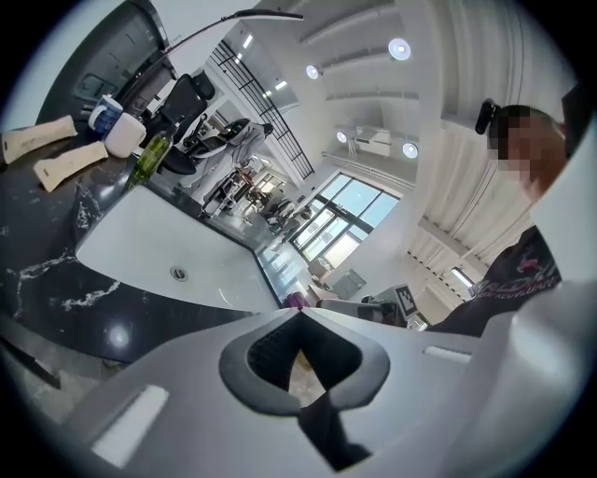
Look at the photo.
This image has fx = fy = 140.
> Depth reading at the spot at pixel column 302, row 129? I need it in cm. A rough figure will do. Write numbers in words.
Four hundred sixty-five centimetres
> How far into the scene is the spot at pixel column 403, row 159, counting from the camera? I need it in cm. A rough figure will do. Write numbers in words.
Three hundred seventy-two centimetres
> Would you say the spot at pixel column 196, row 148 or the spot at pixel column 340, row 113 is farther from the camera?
The spot at pixel column 340, row 113
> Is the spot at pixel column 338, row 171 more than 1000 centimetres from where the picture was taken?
Nope
